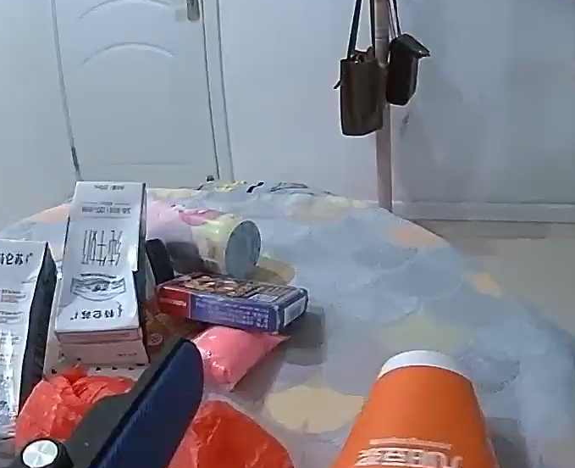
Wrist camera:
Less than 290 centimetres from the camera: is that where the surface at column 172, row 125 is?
Yep
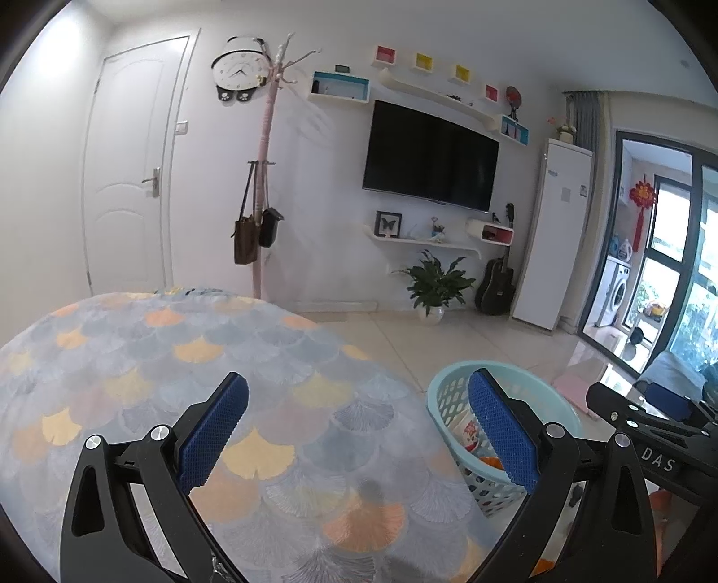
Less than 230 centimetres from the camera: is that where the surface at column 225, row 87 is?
Yep
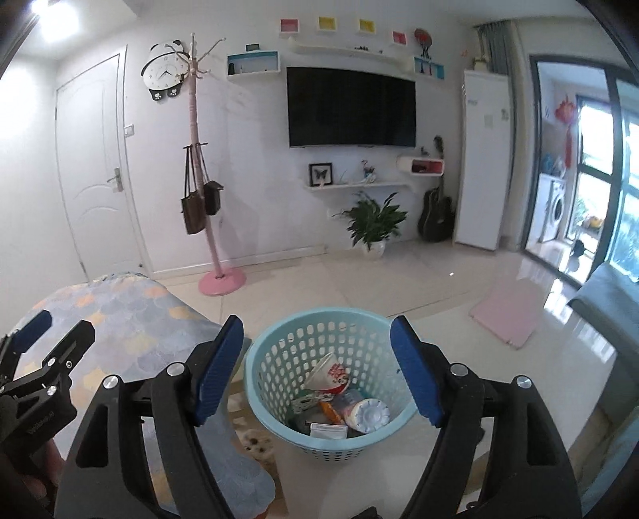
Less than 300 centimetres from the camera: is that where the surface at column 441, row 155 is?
Yep
